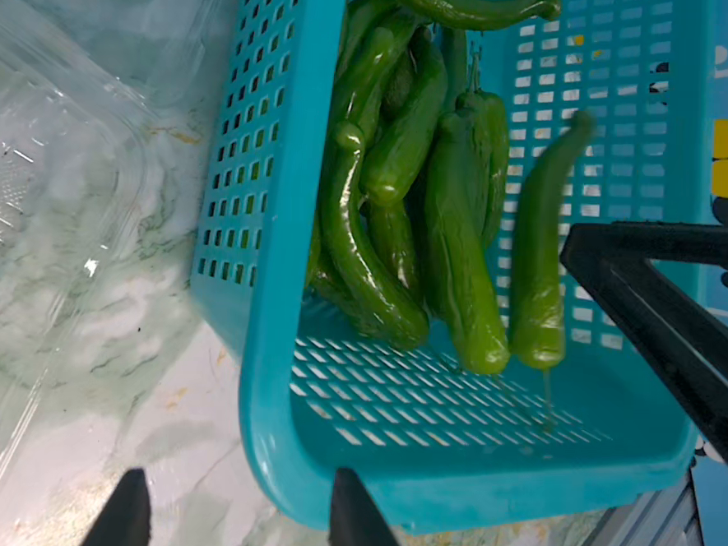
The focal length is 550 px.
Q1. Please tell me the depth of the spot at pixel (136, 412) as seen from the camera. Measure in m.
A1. 0.21 meters

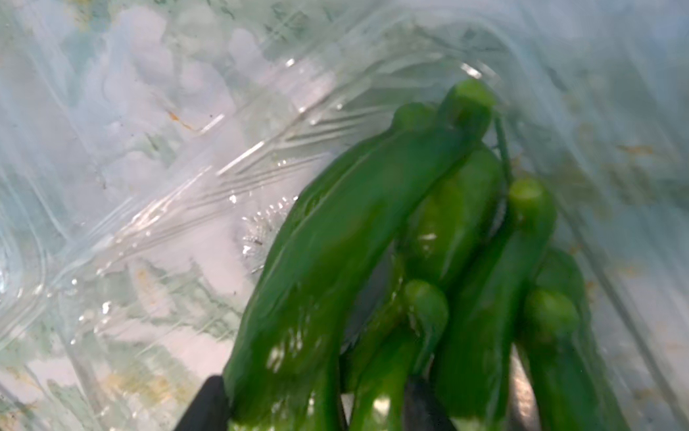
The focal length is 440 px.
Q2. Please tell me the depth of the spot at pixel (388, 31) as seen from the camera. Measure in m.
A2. 0.12 meters

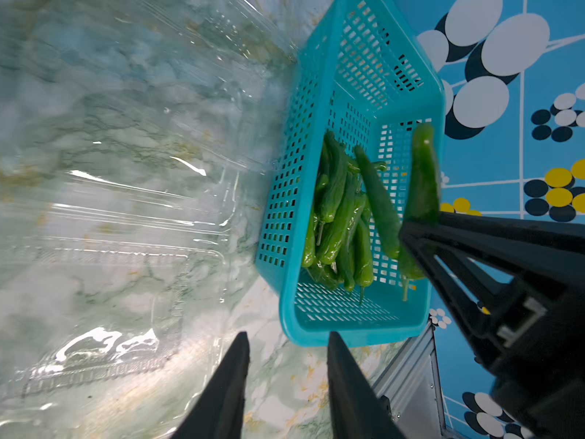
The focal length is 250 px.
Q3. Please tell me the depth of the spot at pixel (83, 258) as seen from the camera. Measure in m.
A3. 0.18 meters

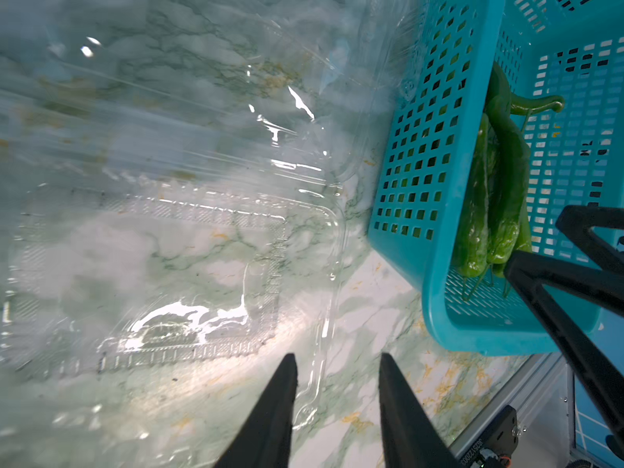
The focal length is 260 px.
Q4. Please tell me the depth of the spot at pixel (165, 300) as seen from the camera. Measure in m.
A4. 0.17 meters

